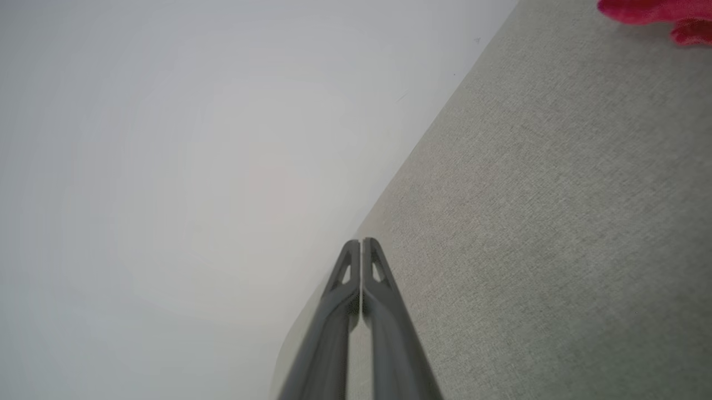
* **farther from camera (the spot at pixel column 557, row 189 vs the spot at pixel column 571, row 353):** The spot at pixel column 557, row 189.
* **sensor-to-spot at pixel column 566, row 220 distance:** 6.4 in.
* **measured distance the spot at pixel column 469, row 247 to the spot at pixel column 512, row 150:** 3.4 in.
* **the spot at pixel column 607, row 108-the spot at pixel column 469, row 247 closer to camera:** The spot at pixel column 607, row 108.
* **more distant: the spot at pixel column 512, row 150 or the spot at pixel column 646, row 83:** The spot at pixel column 512, row 150.
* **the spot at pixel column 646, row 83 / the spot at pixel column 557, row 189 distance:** 3.0 in.
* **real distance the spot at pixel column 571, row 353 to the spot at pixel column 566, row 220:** 2.9 in.
